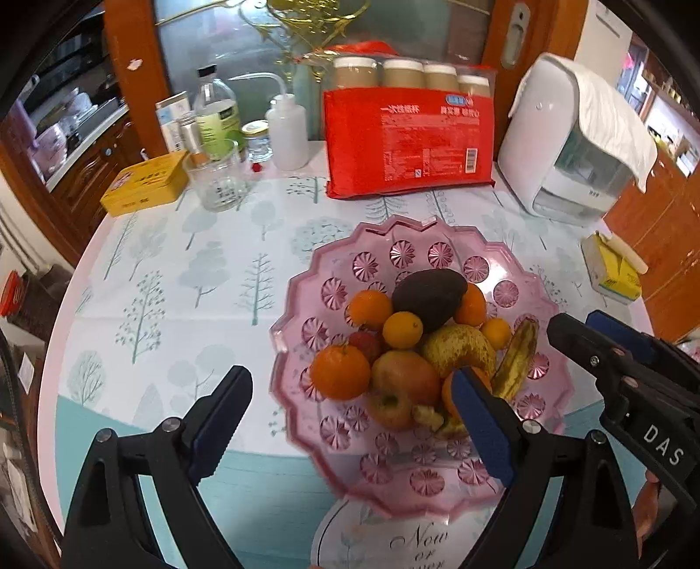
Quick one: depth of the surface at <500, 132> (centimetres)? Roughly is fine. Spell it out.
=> Forty centimetres
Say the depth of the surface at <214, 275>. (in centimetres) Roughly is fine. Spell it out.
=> Thirty centimetres
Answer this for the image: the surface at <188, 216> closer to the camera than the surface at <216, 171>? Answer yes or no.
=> No
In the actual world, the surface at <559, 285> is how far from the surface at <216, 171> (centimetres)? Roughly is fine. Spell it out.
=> Fifty-two centimetres
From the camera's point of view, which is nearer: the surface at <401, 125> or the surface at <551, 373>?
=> The surface at <551, 373>
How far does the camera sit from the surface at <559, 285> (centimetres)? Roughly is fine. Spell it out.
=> Thirty-two centimetres
